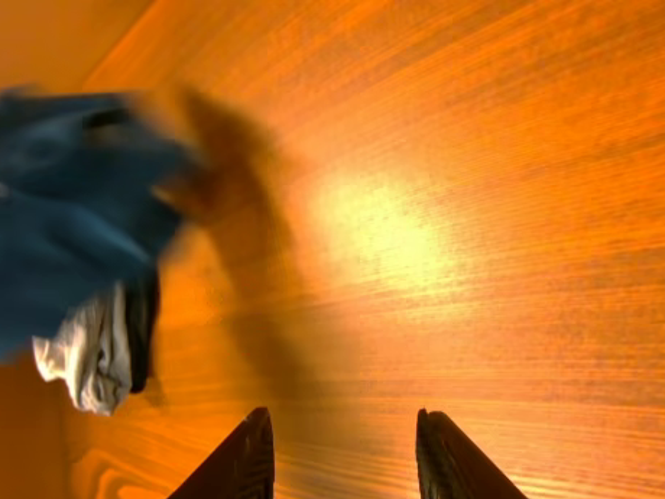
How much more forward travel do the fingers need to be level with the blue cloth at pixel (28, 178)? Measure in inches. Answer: roughly 11.0 inches
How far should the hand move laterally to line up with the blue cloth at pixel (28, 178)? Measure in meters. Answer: 0.256 meters left
